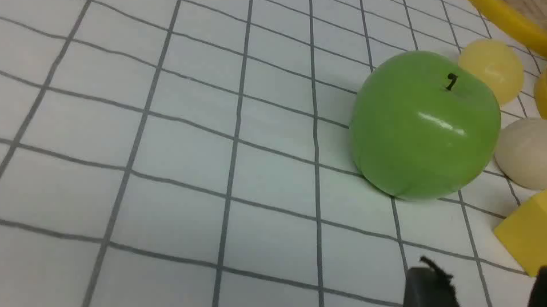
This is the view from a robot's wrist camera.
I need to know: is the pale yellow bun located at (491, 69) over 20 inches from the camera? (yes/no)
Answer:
No
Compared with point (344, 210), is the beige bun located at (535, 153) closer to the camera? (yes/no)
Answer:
No
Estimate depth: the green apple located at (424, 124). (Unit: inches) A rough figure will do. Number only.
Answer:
10
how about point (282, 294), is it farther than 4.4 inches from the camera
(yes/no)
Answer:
Yes
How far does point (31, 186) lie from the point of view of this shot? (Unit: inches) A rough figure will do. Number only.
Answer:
9
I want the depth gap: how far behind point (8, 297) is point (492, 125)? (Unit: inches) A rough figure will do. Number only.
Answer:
3
